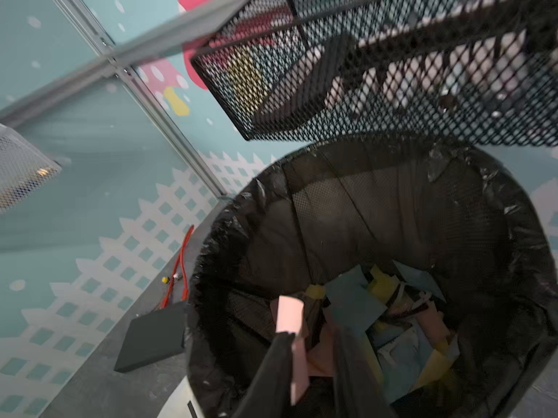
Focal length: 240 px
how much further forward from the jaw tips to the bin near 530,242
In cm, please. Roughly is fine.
~6 cm.
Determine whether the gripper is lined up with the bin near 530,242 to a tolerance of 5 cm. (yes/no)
No.
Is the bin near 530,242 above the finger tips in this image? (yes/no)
Yes.
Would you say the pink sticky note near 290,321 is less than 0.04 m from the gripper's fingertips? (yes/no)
Yes.
